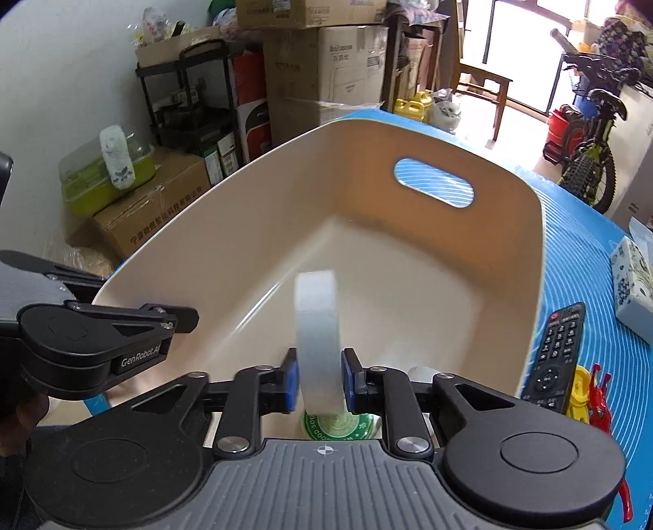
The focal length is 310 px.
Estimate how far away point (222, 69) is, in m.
0.78
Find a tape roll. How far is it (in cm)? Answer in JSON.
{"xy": [316, 312], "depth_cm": 12.6}
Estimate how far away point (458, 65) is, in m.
1.33
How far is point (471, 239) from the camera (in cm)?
26.8
